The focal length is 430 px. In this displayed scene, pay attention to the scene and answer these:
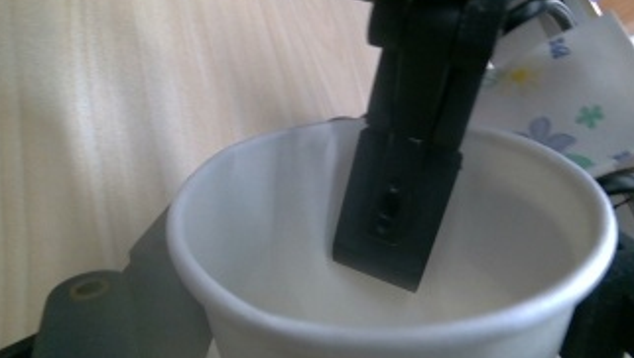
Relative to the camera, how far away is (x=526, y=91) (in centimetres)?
16.1

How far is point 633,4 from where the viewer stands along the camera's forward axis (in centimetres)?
332.1

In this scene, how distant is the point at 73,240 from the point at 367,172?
0.344ft

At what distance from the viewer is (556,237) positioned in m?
0.076

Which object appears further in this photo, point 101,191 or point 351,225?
point 101,191

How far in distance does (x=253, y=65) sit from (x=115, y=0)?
0.235ft

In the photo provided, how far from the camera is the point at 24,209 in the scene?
0.438ft

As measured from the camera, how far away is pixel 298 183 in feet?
0.307

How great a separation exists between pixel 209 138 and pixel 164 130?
20mm

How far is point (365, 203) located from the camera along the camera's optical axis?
88 millimetres

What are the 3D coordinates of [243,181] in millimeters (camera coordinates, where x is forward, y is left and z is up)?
(86, 15, -1)

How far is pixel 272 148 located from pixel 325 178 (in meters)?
0.015

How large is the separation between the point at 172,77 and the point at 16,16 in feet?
0.192

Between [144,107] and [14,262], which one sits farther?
[144,107]

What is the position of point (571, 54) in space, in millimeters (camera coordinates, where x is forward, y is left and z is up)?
(154, -94, 46)

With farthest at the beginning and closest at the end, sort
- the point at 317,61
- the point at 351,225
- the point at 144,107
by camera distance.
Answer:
the point at 317,61
the point at 144,107
the point at 351,225

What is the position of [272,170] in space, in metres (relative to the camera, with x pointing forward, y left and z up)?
(0.089, 0.009, 0.002)

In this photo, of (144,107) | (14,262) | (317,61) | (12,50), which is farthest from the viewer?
(317,61)

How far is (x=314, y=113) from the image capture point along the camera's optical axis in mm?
252

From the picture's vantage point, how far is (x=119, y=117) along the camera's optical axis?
167mm

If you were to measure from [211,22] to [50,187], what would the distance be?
12.4cm

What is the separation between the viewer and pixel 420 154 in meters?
0.081

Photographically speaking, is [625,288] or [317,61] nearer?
[625,288]
